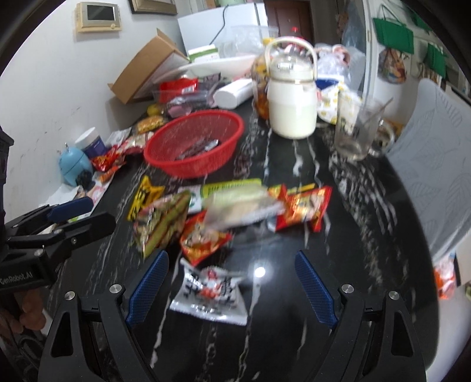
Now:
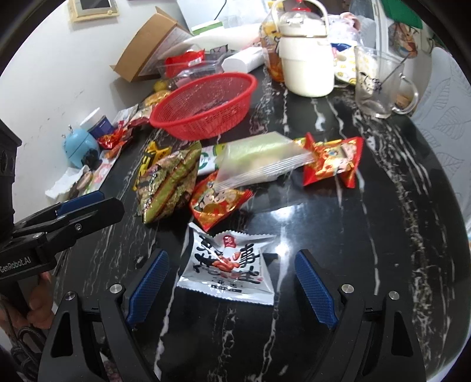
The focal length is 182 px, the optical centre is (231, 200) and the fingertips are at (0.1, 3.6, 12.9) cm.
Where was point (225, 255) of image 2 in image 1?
[209, 286]
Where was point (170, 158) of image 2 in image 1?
[164, 202]
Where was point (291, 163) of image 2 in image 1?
[265, 213]
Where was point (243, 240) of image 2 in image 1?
[223, 275]
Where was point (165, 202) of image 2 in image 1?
[160, 240]
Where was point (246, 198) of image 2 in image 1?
[227, 239]
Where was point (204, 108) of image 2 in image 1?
[194, 146]
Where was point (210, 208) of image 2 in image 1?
[197, 246]
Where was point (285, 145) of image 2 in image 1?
[261, 197]
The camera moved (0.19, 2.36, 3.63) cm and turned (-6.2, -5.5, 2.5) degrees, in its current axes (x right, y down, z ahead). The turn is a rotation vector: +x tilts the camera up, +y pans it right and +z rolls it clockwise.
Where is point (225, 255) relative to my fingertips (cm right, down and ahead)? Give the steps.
In image 1: (209, 286)
Lens distortion: small
Corrected for the turn = (209, 286) rotated by (6.2, 5.5, -2.5) degrees = (230, 263)
Disparity in y = 263 − 255 = 8 px, too small to triangulate
Depth ≈ 12.9 cm
Right of the camera = (x − centre x) × depth / focal length = (225 − 231) × 12.9 / 182 = -0.4 cm
Down from the camera = (y − centre y) × depth / focal length = (255 − 200) × 12.9 / 182 = 3.9 cm
From the fingertips = (right, down, depth) − fingertips = (-0.4, 3.9, 12.9) − (0.1, 3.6, 12.9) = (-0.5, 0.3, 0.0) cm
Between the fingers? yes
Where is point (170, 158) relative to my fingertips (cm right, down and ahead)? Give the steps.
In image 1: (164, 202)
Lens distortion: too large to triangulate
Depth ≈ 16.5 cm
Right of the camera ≈ -5.9 cm
Down from the camera ≈ -4.1 cm
From the fingertips = (right, down, depth) − fingertips = (-5.9, -4.1, 16.5) − (0.1, 3.6, 12.9) = (-6.0, -7.7, 3.6) cm
Between the fingers? no
